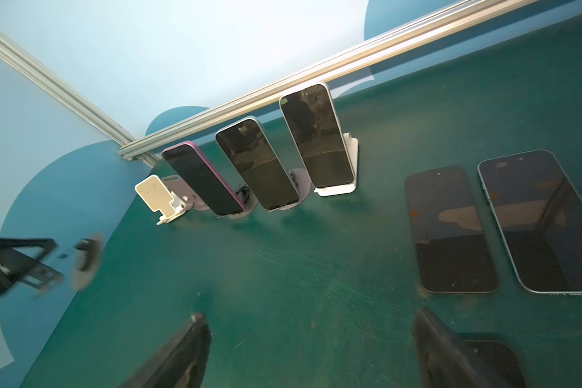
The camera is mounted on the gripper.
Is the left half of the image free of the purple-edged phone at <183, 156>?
No
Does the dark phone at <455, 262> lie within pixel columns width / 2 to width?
Yes
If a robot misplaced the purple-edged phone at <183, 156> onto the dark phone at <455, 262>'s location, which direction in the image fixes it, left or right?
Left
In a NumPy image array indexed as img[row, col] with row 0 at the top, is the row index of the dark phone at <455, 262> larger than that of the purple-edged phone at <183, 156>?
Yes
